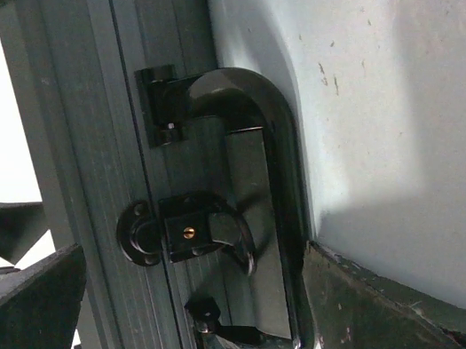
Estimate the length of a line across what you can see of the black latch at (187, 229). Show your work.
Real size ~ 3.4 cm
Endpoints: (185, 260), (190, 193)
Size in the image = sqrt((190 - 185)**2 + (260 - 193)**2) = 67 px
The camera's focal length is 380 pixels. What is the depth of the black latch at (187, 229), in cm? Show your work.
Depth = focal length * real size / size in the image = 380 * 3.4 / 67 = 19.3 cm
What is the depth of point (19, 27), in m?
0.160
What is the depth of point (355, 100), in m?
0.112
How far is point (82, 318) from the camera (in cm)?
19.3
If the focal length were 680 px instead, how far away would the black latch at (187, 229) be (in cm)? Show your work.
Depth = focal length * real size / size in the image = 680 * 3.4 / 67 = 34.5 cm
